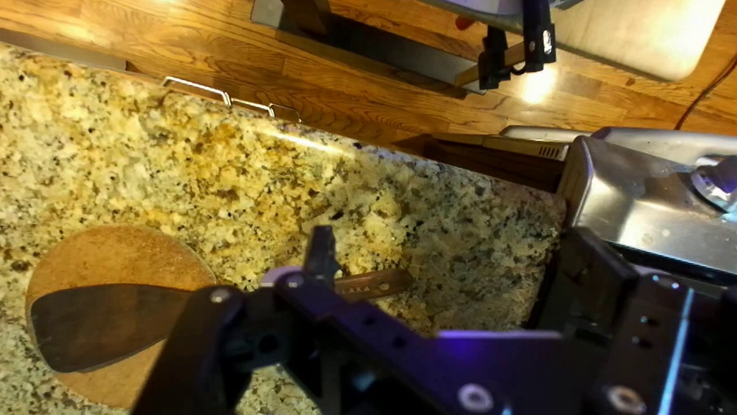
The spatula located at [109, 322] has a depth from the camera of 0.366m.
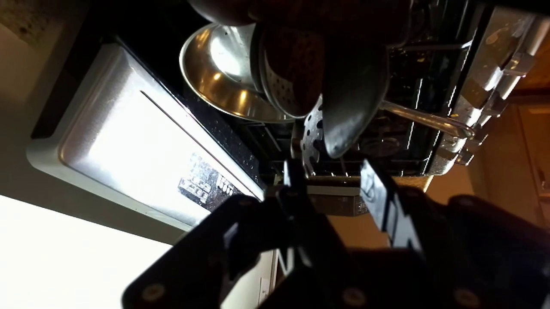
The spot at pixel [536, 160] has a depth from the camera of 2.422m.
